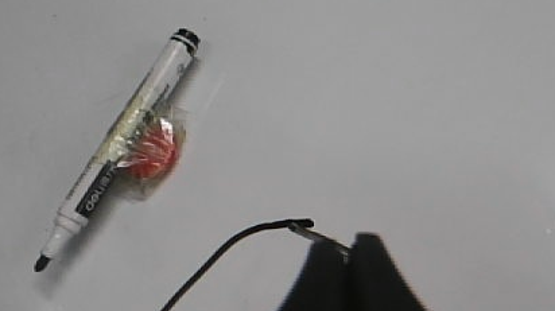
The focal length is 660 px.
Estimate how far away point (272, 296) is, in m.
0.292
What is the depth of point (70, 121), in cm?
35.9
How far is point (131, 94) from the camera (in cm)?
35.9
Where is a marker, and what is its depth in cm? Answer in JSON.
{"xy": [175, 59], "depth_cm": 33.9}
